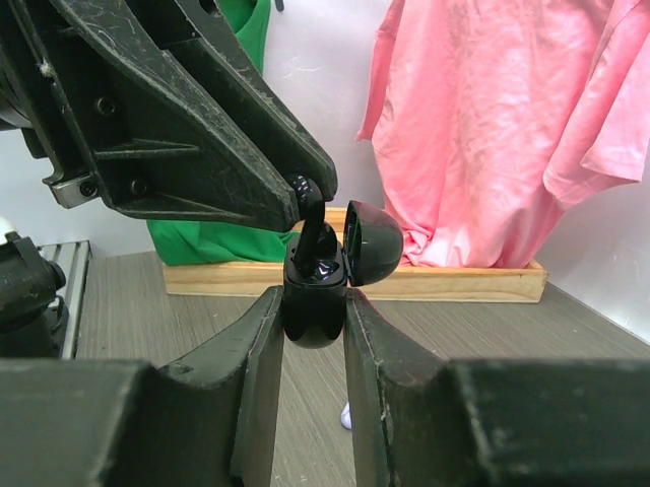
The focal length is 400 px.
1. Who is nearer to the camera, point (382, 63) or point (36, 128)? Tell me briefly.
Point (36, 128), I think.
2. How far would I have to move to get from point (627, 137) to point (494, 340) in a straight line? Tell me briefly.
Approximately 28.2cm.
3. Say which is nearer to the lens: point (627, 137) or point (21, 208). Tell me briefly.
Should be point (627, 137).
